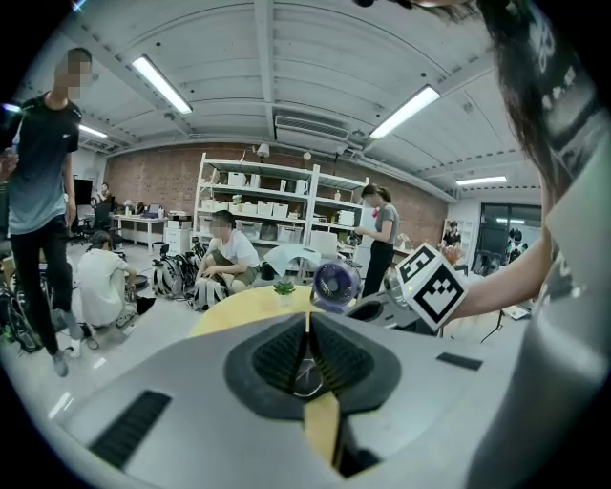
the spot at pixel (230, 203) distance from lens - 7.3 feet
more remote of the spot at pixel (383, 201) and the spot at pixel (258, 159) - the spot at pixel (258, 159)
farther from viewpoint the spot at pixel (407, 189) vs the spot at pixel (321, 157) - the spot at pixel (407, 189)
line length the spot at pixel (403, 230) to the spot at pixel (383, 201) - 9.1 feet
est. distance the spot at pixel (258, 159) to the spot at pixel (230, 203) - 3.8 feet
